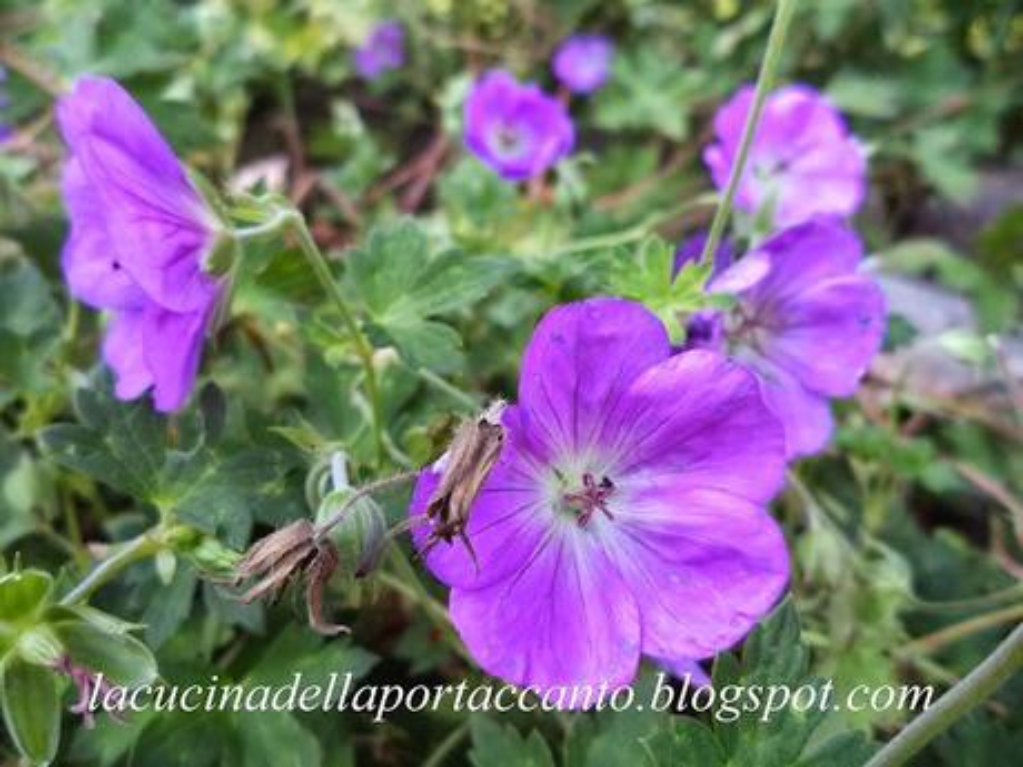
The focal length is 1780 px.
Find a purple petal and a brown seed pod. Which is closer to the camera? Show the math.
Purple petal: at (138, 192), depth ≈ 20.5 cm
Brown seed pod: at (465, 476), depth ≈ 18.1 cm
Depths: 18.1 < 20.5
Closer: brown seed pod
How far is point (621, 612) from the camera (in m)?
0.201
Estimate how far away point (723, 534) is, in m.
0.199
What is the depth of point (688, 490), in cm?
20.5
